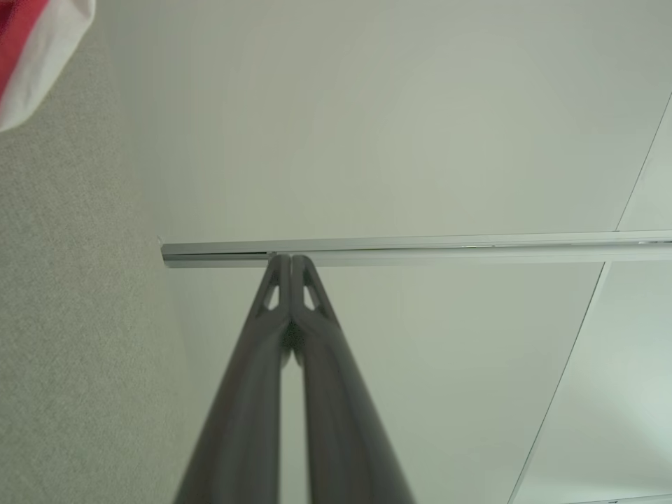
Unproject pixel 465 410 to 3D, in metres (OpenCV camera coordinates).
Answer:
(0.367, 0.451, 1.021)

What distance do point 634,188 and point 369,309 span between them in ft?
1.978

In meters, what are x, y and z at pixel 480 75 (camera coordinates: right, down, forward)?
(0.253, -0.310, 0.615)

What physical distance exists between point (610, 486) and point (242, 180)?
1616mm

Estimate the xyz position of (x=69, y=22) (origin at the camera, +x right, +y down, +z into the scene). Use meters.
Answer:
(-0.103, -0.090, 0.117)

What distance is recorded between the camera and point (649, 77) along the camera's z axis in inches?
25.02

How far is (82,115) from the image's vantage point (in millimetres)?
238

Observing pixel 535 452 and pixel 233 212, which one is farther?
pixel 535 452

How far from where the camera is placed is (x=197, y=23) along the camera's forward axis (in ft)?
1.708

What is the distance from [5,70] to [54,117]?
111mm

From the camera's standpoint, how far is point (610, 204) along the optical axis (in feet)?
2.463

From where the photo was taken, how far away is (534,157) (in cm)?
69.5

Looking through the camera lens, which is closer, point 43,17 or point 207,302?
point 43,17

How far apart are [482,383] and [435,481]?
0.464 metres

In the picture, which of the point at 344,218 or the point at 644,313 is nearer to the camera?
the point at 344,218

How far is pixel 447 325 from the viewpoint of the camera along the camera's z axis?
0.875 metres

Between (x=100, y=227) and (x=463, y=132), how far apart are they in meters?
0.623

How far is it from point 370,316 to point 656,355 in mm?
782

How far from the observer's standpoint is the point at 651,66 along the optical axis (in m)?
0.626

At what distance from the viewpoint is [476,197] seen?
2.392 feet

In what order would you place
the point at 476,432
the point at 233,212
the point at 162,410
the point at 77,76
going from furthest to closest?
the point at 476,432, the point at 233,212, the point at 162,410, the point at 77,76

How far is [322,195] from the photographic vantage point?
27.47 inches

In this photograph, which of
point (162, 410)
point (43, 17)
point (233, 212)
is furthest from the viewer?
point (233, 212)
